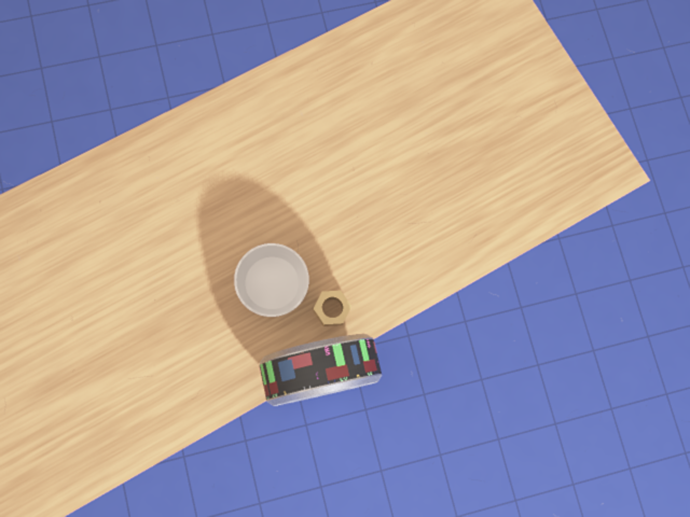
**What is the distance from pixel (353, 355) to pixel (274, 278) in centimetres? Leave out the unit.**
12

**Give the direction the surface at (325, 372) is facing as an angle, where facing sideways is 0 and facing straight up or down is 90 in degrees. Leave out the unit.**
89

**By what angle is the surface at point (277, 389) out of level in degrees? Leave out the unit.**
52

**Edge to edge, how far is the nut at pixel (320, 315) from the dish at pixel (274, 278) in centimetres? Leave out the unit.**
1

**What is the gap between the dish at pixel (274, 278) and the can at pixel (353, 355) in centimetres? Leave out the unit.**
3

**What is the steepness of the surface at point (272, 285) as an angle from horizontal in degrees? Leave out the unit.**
0

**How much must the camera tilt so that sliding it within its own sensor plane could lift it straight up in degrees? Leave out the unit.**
78

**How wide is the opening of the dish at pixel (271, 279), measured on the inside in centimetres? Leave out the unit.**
5

